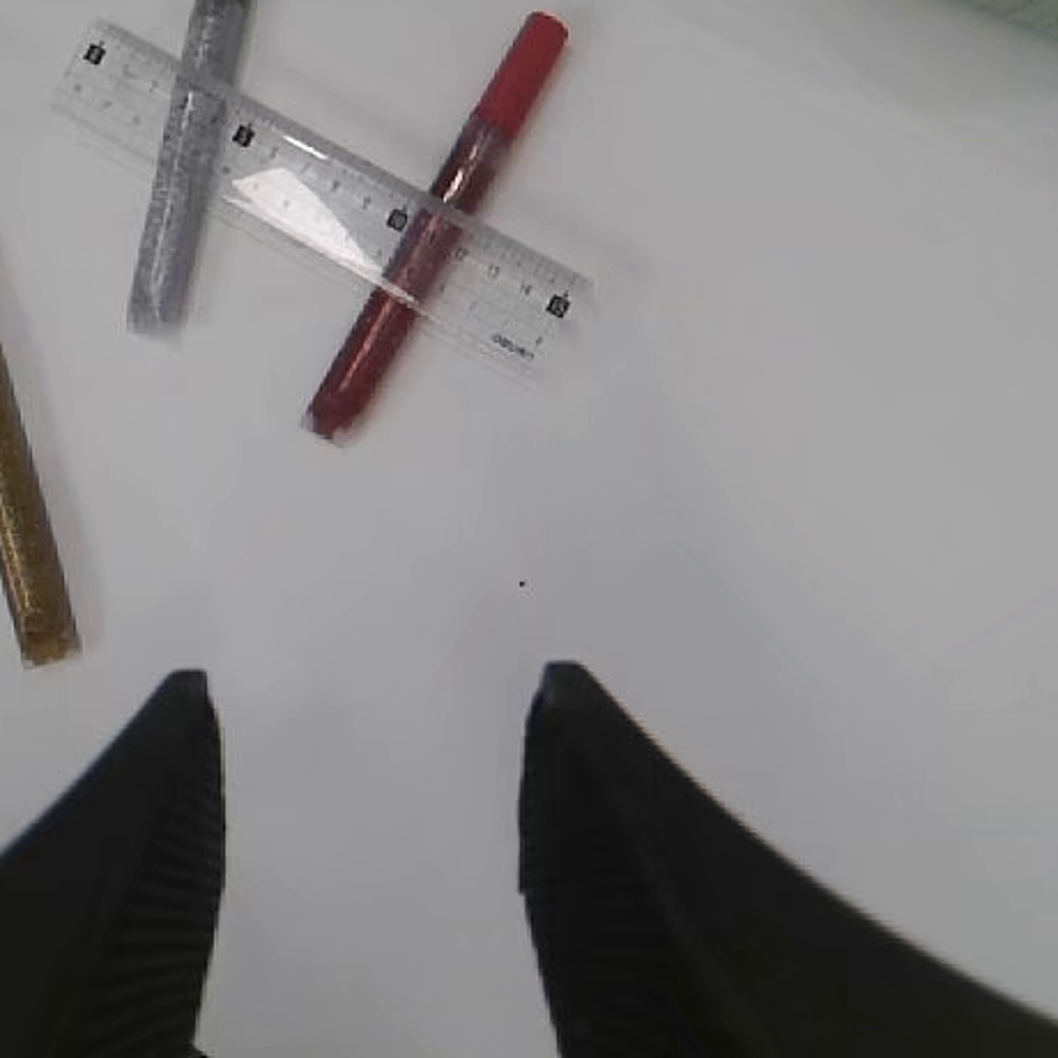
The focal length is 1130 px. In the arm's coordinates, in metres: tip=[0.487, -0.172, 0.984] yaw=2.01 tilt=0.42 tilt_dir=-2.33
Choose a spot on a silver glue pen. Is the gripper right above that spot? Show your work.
Silver glue pen: pixel (182, 185)
Going straight down, the gripper lands at: (465, 527)
Error right in the picture: about -0.079 m
Error up in the picture: about 0.096 m
Picture right, in the arm's axes = (cos(yaw), sin(yaw)) = (cos(2.01), sin(2.01)) = (-0.425, 0.905)
Picture up, in the arm's axes = (-sin(yaw), cos(yaw)) = (-0.905, -0.425)
Move = error right * picture right + error up * picture up = -0.079 * (-0.425, 0.905) + 0.096 * (-0.905, -0.425) = (-0.053, -0.112) m
New position = tip + move = (0.487, -0.172) + (-0.053, -0.112) = (0.434, -0.284) m
Distance to move = sqrt((-0.053)^2 + (-0.112)^2) = 0.124 m
Lined up (within 0.02 m)? 0.124 >= 0.02, so no
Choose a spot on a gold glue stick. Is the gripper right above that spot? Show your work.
Gold glue stick: pixel (10, 493)
Going straight down, the gripper lands at: (465, 527)
Error right in the picture: about -0.130 m
Error up in the picture: about 0.009 m
Picture right, in the arm's axes = (cos(yaw), sin(yaw)) = (cos(2.01), sin(2.01)) = (-0.425, 0.905)
Picture up, in the arm's axes = (-sin(yaw), cos(yaw)) = (-0.905, -0.425)
Move = error right * picture right + error up * picture up = -0.130 * (-0.425, 0.905) + 0.009 * (-0.905, -0.425) = (0.047, -0.121) m
New position = tip + move = (0.487, -0.172) + (0.047, -0.121) = (0.534, -0.293) m
Distance to move = sqrt(0.047^2 + (-0.121)^2) = 0.130 m
Lined up (within 0.02 m)? 0.130 >= 0.02, so no
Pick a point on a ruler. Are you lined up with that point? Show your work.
Ruler: pixel (295, 189)
Going straight down, the gripper lands at: (465, 527)
Error right in the picture: about -0.047 m
Error up in the picture: about 0.094 m
Picture right, in the arm's axes = (cos(yaw), sin(yaw)) = (cos(2.01), sin(2.01)) = (-0.425, 0.905)
Picture up, in the arm's axes = (-sin(yaw), cos(yaw)) = (-0.905, -0.425)
Move = error right * picture right + error up * picture up = -0.047 * (-0.425, 0.905) + 0.094 * (-0.905, -0.425) = (-0.065, -0.082) m
New position = tip + move = (0.487, -0.172) + (-0.065, -0.082) = (0.422, -0.254) m
Distance to move = sqrt((-0.065)^2 + (-0.082)^2) = 0.105 m
Lined up (within 0.02 m)? 0.105 >= 0.02, so no
